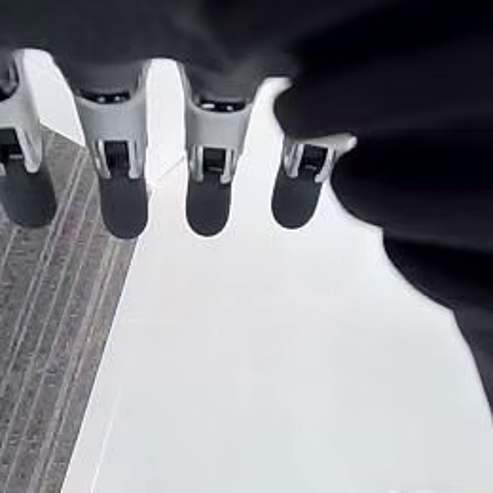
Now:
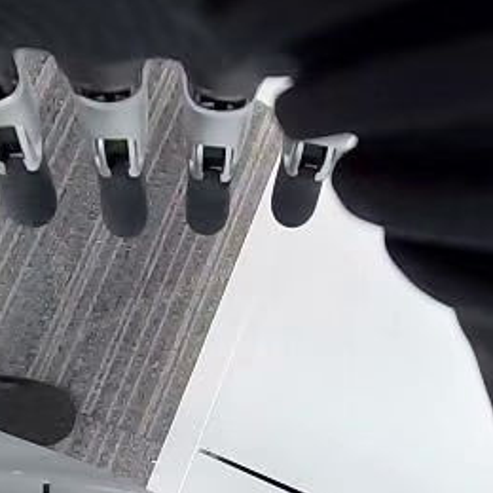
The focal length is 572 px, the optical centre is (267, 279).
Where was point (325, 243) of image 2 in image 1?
[194, 291]
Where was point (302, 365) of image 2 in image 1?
[180, 413]
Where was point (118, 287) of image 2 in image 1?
out of view
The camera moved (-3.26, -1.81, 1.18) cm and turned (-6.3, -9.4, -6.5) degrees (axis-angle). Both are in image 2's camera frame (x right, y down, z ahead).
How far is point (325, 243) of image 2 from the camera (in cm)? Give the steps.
Same point in image 1: (194, 291)
Lens distortion: small
With the camera's turn undone = (194, 291) rotated by (6.3, 9.4, 6.5) degrees = (291, 225)
Parallax in x = 291 - 325 = -34 px
Pixels from centre = 291 - 267 = 24 px
Depth = (focal length * move right - pixels from centre * move ahead) / parallax = (572 * (-3.26) - 24 * 1.18) / (-34) = (-1864.72 - 28.32) / (-34) = -1893.04 / (-34) = 55.7 cm
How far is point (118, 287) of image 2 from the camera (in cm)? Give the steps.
Same point in image 1: out of view, so can't triangulate
Depth ≈ 62.5 cm
